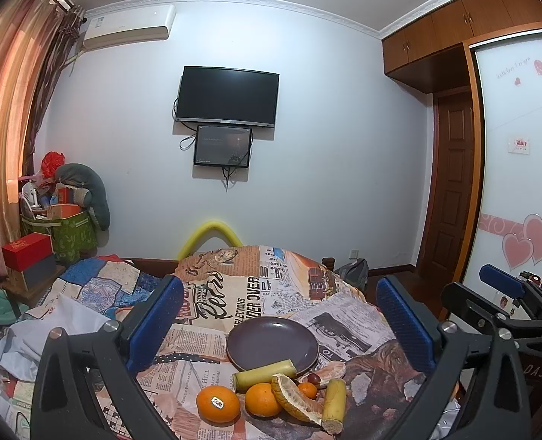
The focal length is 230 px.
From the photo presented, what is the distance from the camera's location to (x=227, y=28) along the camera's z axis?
137.7 cm

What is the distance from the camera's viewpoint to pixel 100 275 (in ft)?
2.785

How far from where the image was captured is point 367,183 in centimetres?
193.0

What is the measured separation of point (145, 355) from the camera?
7.1 cm

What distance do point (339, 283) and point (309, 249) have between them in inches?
43.78

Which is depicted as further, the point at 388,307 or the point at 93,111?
the point at 93,111

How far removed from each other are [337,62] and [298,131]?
0.782 m

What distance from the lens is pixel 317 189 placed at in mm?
1838

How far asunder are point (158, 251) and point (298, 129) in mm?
1449

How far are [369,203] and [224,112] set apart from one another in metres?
1.455

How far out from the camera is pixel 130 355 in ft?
0.205

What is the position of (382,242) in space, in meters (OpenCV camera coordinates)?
(1.113, 0.230, 2.125)

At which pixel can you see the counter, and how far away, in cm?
(219,303), 64.9 cm

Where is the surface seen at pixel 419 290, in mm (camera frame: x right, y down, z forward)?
(1449, 710, 1866)

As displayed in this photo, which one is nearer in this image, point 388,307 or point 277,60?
point 388,307

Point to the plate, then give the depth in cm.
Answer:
(273, 340), 46.7 cm

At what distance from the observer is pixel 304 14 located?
1.452m

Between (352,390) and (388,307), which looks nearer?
(388,307)

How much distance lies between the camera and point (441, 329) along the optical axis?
63mm
